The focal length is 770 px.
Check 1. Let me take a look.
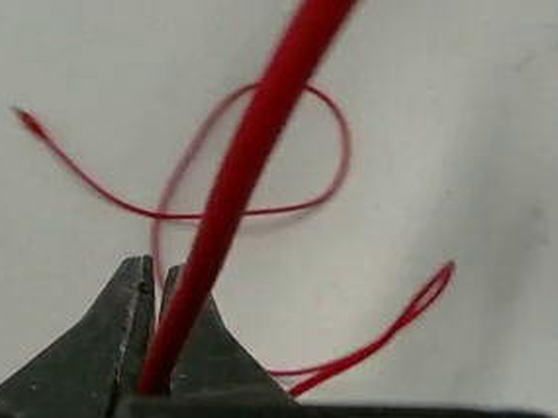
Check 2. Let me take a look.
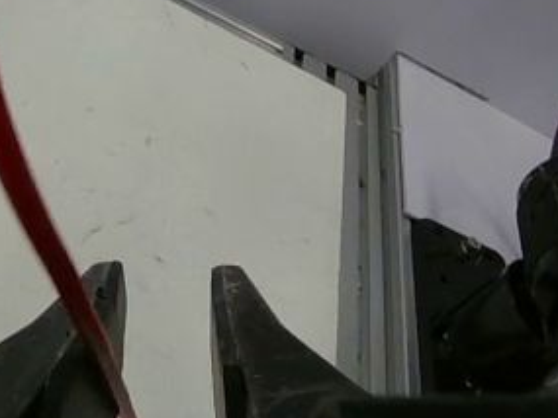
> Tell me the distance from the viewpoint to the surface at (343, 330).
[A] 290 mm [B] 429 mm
[B]
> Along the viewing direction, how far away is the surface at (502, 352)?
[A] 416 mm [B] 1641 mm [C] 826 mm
[A]
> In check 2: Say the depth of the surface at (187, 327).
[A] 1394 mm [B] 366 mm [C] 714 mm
[B]
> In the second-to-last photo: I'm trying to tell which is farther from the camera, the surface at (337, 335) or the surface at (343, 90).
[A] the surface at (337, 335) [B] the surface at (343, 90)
[B]
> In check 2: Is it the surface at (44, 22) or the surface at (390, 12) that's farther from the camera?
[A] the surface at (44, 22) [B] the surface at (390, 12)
[B]
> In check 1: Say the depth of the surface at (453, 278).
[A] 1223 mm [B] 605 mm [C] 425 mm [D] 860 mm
[C]
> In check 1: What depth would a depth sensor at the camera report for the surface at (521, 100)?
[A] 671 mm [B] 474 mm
[B]
